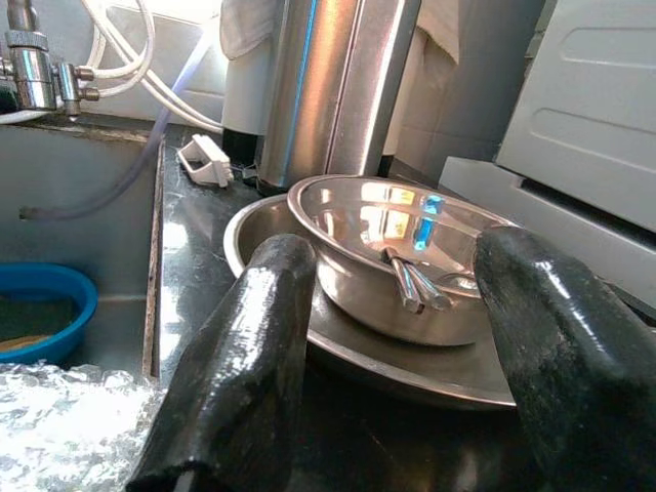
- distance from camera to the point at column 400, row 75: 34.0 cm
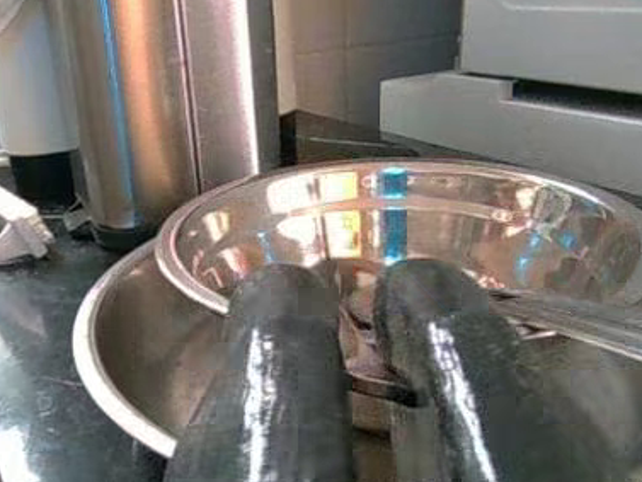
- distance from camera to the tall steel canister at column 159, row 40: 31.3 cm
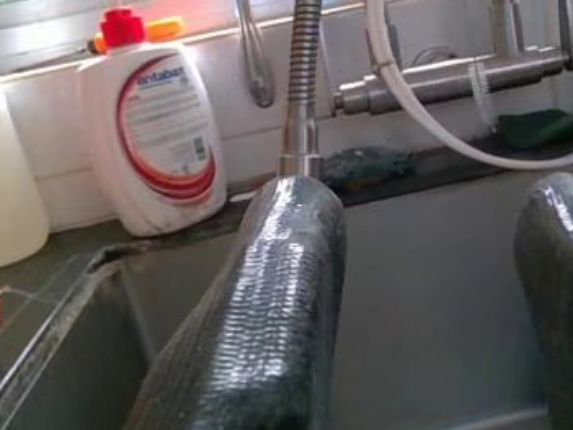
- distance from camera to the point at column 170, row 89: 47.3 cm
